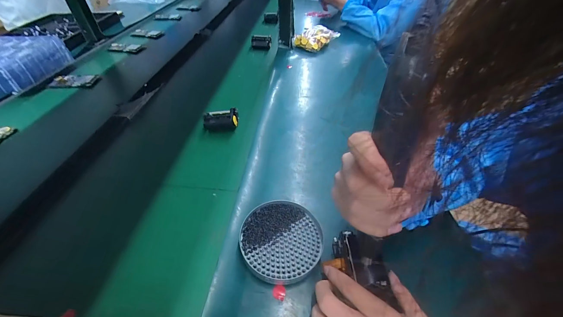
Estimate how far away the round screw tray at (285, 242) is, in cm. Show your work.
Edge pixels: (280, 200), (281, 285)
Actual size ~ 12.0 cm
Apparent size = sqrt((281 - 280)**2 + (285 - 200)**2) = 85 px
Focal length ~ 240 px
Distance = focal length * actual size / apparent size = 240 * 12.0 / 85 = 33.9 cm
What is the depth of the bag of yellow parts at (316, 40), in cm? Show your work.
Edge pixels: (293, 43), (340, 34)
Actual size ~ 17.9 cm
Apparent size = sqrt((340 - 293)**2 + (43 - 34)**2) = 48 px
Distance = focal length * actual size / apparent size = 240 * 17.9 / 48 = 89.5 cm
